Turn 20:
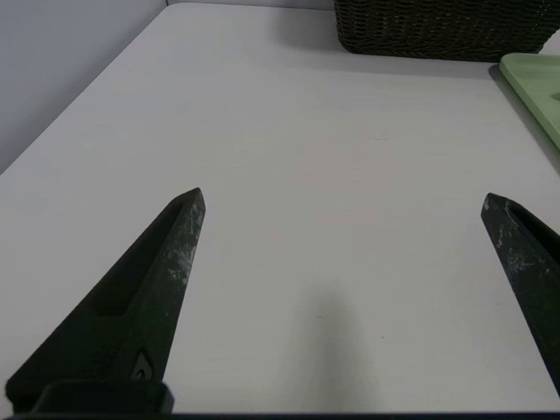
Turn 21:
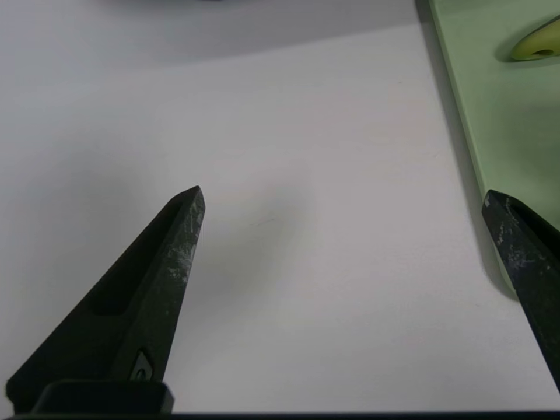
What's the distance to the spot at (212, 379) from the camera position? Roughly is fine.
Roughly 0.25 m.

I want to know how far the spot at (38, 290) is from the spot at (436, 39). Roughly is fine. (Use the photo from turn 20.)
Roughly 0.43 m.

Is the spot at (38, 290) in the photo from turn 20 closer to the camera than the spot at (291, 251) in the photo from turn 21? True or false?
True.

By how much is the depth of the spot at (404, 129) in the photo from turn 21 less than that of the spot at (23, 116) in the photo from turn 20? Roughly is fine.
0.05 m.

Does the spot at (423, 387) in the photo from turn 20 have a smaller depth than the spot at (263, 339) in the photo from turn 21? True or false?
True.

